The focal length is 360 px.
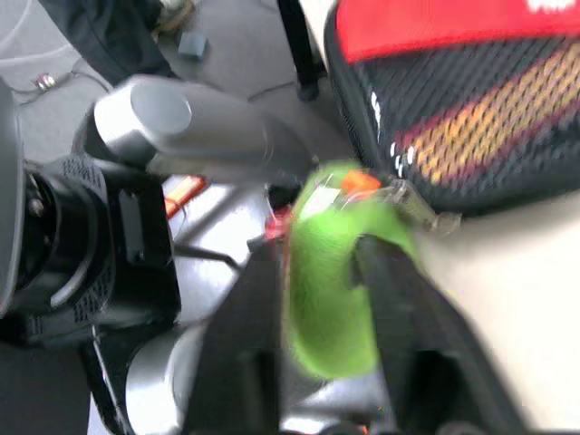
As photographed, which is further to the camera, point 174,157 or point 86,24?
point 86,24

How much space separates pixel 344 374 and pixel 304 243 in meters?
0.042

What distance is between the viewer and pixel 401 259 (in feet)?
0.293

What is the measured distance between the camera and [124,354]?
25.1cm

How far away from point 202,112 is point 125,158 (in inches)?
3.33

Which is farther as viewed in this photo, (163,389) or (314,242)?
(163,389)

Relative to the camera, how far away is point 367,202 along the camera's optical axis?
0.111 meters

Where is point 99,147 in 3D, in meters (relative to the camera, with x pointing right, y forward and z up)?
(-0.153, 0.292, 0.058)

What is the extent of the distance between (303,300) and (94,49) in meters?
0.949

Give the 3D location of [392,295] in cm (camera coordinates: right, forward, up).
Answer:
(2.3, 7.5, -1.7)

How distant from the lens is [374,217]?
0.112 meters

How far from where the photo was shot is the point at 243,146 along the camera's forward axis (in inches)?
15.67

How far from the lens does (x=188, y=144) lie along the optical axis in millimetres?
328

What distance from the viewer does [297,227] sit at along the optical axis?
10.8 cm

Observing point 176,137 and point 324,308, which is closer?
point 324,308

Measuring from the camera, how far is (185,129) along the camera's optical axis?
12.59 inches

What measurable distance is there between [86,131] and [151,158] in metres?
0.057

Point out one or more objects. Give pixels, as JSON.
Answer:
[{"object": "mesh", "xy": [488, 118]}, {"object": "metal slider", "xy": [411, 204]}]
